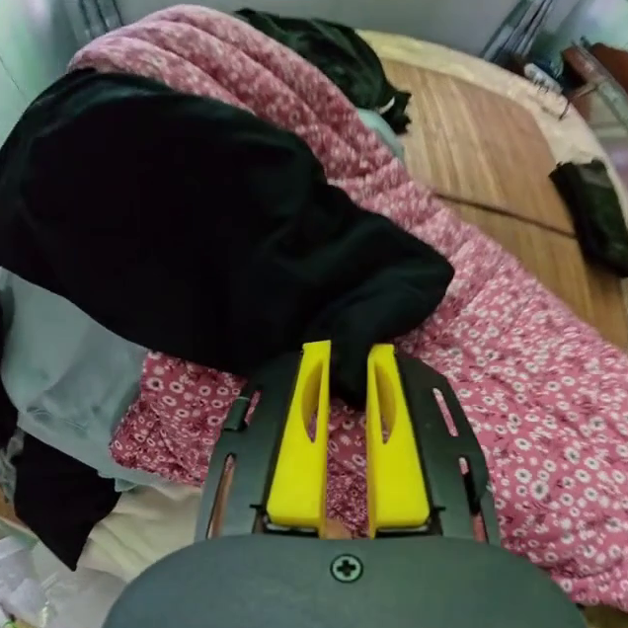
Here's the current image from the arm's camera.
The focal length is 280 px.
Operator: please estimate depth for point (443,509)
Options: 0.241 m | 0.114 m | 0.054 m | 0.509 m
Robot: 0.054 m
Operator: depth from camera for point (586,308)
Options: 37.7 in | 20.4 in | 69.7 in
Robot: 20.4 in
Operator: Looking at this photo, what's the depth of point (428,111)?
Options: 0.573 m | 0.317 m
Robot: 0.573 m
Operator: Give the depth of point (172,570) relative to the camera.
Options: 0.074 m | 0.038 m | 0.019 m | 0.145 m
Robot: 0.038 m
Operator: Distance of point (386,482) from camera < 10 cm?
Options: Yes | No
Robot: Yes
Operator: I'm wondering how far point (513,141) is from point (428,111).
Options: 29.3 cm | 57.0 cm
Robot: 29.3 cm
